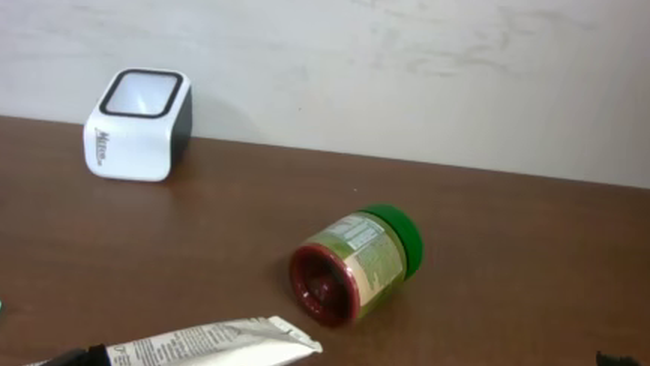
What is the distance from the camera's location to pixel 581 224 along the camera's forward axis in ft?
1.695

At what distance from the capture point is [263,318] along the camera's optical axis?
0.333 m

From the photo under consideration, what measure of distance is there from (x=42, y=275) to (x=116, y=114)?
0.198 m

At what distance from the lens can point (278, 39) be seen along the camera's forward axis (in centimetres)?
58.5

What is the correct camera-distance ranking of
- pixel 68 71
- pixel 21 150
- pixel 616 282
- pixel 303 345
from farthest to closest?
pixel 68 71, pixel 21 150, pixel 616 282, pixel 303 345

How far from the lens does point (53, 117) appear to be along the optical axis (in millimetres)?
664

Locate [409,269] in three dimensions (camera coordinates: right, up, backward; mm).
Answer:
(64, -65, -364)

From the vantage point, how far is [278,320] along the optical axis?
329 mm

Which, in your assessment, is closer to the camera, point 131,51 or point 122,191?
point 122,191

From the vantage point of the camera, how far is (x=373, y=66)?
23.08 inches

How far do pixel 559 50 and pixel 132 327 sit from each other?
521 millimetres

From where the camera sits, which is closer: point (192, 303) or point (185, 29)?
point (192, 303)

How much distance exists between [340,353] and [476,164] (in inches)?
14.83

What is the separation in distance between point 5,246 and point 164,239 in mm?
127

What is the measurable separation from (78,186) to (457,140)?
17.24 inches

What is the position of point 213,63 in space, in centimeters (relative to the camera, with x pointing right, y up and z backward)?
(-13.5, 14.6, -60.7)

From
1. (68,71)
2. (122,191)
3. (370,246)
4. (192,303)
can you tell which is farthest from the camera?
(68,71)

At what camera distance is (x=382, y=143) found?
62.7cm

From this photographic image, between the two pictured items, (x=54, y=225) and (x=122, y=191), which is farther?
(x=122, y=191)

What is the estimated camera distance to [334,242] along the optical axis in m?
0.328

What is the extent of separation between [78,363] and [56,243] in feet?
1.240

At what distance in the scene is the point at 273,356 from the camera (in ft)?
0.898

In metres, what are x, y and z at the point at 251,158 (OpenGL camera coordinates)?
(-0.090, 0.030, -0.606)
